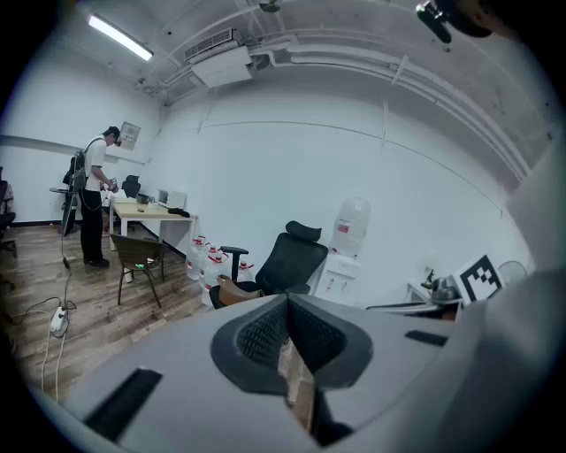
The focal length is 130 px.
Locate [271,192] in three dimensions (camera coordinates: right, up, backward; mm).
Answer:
(-138, 371, -1396)

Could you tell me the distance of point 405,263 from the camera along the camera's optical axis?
41.46 inches

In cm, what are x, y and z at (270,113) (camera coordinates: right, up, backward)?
(-18.3, 142.1, -136.7)

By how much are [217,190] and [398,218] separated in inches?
81.21

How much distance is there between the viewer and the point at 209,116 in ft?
5.29

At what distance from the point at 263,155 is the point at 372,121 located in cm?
129.0

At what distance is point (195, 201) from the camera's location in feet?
5.49

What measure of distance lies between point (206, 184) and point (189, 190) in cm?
36.2

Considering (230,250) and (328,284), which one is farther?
(328,284)

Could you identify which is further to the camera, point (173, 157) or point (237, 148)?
point (173, 157)

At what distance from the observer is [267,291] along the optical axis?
3.659 ft

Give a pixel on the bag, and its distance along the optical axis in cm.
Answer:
(232, 289), 75.1 cm

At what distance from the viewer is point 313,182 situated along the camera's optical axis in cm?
128.5

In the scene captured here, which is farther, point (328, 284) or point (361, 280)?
point (361, 280)

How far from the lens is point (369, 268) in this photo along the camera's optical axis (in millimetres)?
1153

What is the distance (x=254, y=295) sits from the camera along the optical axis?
31.24 inches

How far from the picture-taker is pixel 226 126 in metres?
1.53

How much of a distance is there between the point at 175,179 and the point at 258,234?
5.925ft
